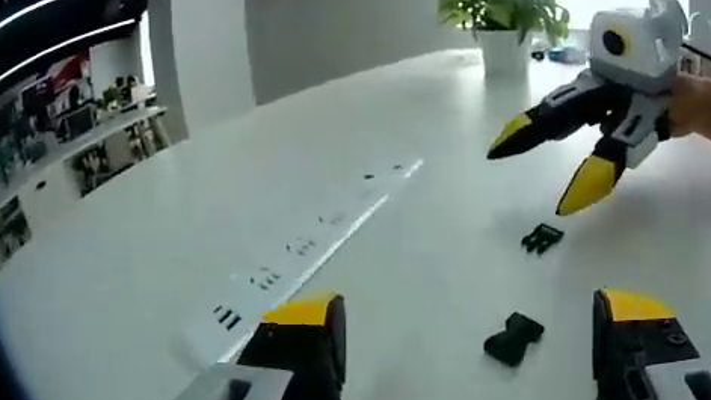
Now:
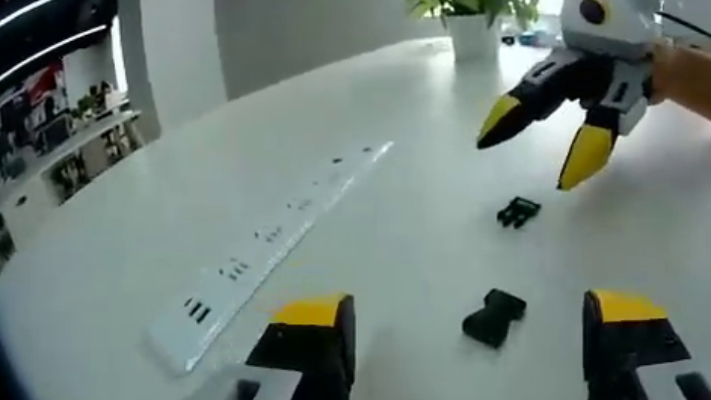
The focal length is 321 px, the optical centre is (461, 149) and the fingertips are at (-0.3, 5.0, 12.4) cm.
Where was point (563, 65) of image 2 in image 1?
[584, 91]
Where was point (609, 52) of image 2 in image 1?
[629, 82]
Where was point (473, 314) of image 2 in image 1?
[494, 336]
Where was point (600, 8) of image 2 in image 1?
[620, 40]
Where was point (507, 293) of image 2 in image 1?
[527, 317]
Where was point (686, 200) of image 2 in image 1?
[701, 228]
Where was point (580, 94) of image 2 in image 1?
[600, 119]
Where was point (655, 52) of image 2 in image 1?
[674, 86]
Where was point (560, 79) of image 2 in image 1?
[579, 104]
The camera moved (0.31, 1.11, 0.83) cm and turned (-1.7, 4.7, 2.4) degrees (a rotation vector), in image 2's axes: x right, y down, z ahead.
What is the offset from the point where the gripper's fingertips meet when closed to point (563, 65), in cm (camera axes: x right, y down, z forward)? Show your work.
Match in image 1: (584, 91)
Lens distortion: too large to triangulate
Depth ≈ 25.4 cm
Right of the camera ≈ 8.6 cm
Down from the camera ≈ -7.0 cm
Offset = (right, down, depth) − fingertips = (8.6, -7.0, 25.4) − (-0.3, 5.0, 12.4) = (8.9, -12.0, 13.0) cm
Between the fingers? no
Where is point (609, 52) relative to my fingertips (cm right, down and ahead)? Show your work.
Match in image 1: (629, 82)
Lens distortion: too large to triangulate
Depth ≈ 23.8 cm
Right of the camera ≈ 12.3 cm
Down from the camera ≈ -8.1 cm
Offset = (right, down, depth) − fingertips = (12.3, -8.1, 23.8) − (-0.3, 5.0, 12.4) = (12.6, -13.1, 11.4) cm
Between the fingers? no
